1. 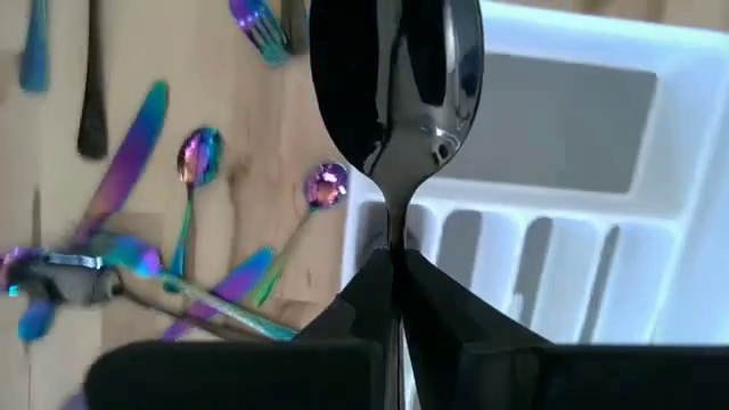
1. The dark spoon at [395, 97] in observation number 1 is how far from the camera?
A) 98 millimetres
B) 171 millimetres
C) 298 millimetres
A)
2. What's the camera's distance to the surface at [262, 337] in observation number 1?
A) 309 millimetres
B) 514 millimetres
A)
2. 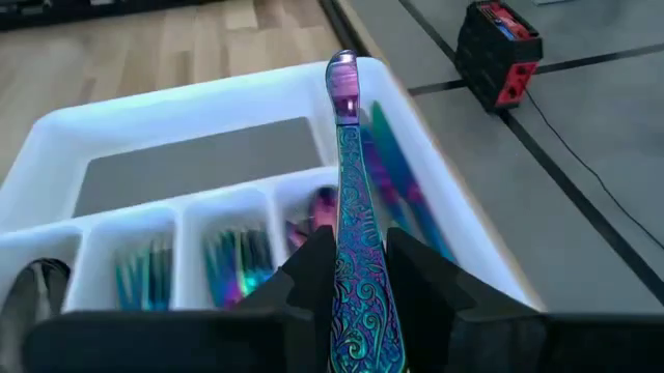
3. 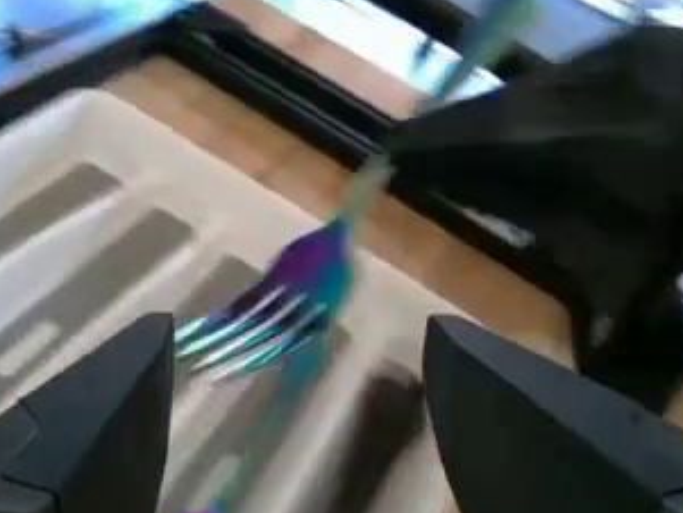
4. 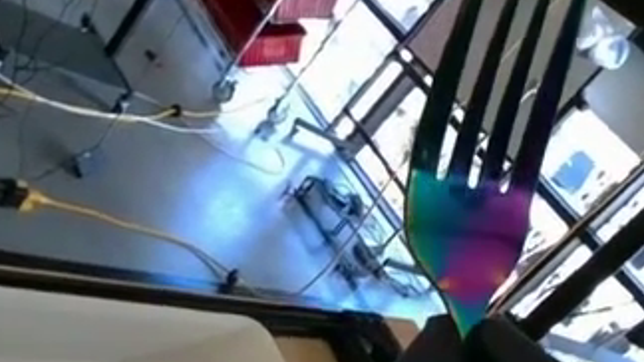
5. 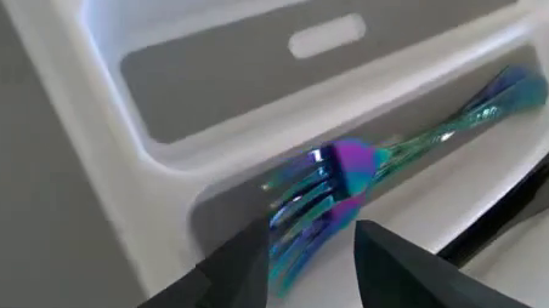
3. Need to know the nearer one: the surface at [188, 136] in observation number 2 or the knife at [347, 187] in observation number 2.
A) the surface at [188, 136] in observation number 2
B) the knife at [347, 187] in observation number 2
B)
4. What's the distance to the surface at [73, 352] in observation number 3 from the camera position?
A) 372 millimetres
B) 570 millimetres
A)
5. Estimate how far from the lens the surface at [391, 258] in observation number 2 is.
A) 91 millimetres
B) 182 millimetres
A)
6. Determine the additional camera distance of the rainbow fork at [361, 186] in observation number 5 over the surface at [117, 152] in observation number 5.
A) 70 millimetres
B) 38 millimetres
B)
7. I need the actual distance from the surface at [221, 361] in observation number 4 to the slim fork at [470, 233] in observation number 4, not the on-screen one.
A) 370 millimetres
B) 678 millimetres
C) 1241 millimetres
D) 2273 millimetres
A)
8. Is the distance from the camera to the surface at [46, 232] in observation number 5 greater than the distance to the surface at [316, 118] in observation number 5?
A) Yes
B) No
B)
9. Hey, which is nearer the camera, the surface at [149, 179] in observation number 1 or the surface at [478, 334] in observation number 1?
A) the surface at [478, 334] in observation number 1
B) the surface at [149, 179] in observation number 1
A)
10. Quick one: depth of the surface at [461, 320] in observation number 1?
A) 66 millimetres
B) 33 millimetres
A)
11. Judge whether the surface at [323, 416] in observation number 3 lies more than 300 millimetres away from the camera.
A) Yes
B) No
A)
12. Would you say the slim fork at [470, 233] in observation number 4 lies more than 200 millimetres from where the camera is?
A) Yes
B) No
B)
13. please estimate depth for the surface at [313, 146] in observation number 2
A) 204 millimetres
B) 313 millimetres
B)
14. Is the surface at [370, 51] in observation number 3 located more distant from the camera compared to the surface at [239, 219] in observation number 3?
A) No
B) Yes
B)
